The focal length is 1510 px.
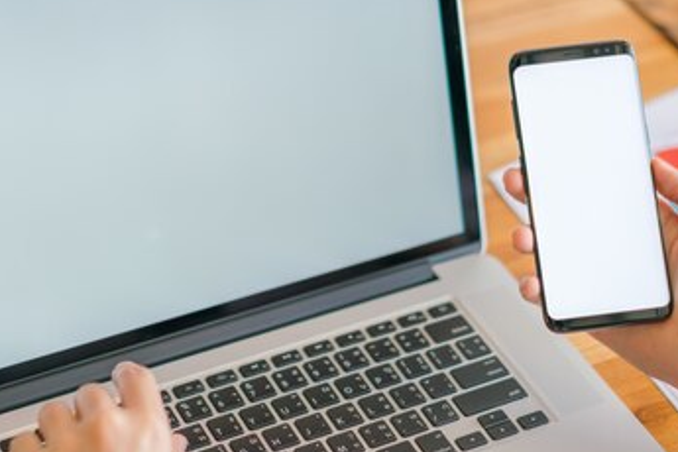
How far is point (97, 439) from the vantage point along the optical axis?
853 millimetres

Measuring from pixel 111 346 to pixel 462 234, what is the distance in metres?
0.26

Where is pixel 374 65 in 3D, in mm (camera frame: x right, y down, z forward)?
(24, -108, 1022)

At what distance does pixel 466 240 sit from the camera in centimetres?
107

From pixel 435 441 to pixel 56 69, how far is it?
0.33 m

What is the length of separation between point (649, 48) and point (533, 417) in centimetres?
43

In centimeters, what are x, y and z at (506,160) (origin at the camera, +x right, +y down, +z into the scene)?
(13, -5, 118)

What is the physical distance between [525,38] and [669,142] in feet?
0.52

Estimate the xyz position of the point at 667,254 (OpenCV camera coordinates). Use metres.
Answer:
(0.21, 0.02, 0.99)

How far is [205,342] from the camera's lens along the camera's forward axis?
100cm

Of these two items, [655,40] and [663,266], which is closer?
[663,266]

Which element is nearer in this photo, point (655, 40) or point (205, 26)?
point (205, 26)

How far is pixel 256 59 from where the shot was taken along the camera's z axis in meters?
1.00

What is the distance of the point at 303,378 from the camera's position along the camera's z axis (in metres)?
0.99

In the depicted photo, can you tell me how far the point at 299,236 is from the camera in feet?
3.35

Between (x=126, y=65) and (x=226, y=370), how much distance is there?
209mm

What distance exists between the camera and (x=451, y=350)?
101 cm

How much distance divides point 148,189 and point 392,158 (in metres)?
0.17

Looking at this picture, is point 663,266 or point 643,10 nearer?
point 663,266

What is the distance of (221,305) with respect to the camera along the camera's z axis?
3.30ft

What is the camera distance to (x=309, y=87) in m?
1.01
